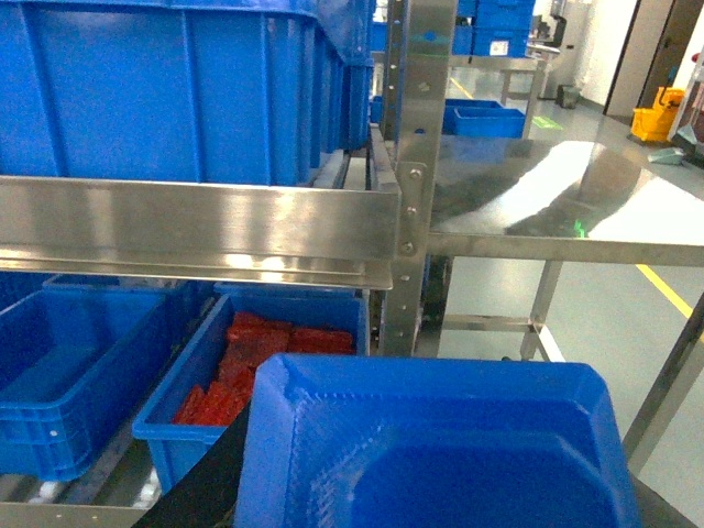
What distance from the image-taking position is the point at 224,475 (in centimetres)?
7.5

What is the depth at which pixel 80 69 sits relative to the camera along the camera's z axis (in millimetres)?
375

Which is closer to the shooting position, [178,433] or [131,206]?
[131,206]

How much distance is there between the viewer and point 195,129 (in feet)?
1.270

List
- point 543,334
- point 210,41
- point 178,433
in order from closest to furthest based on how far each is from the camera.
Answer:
1. point 210,41
2. point 178,433
3. point 543,334

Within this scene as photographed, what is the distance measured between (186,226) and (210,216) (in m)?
0.026

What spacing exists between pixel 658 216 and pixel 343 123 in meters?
0.592

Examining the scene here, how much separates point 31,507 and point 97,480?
0.296ft

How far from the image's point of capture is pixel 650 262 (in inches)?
26.11

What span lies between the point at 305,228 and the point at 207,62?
0.163 meters

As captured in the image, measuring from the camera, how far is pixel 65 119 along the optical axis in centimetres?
39.4

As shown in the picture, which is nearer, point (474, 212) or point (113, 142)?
point (113, 142)

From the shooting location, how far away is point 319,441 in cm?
6.6

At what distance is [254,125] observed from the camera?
0.393m

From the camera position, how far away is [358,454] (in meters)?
0.063

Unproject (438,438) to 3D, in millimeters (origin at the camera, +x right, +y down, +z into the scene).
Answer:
(11, 24, 65)

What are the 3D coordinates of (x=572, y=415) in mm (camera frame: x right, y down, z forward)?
(32, 21, 67)

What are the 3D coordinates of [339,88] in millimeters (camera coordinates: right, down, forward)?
(-37, -310, 735)

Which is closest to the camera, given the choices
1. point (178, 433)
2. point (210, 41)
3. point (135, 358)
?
point (210, 41)

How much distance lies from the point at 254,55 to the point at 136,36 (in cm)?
9.6

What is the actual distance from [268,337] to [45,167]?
663 millimetres

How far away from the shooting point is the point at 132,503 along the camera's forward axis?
0.733 metres

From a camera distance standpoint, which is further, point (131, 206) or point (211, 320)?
point (211, 320)
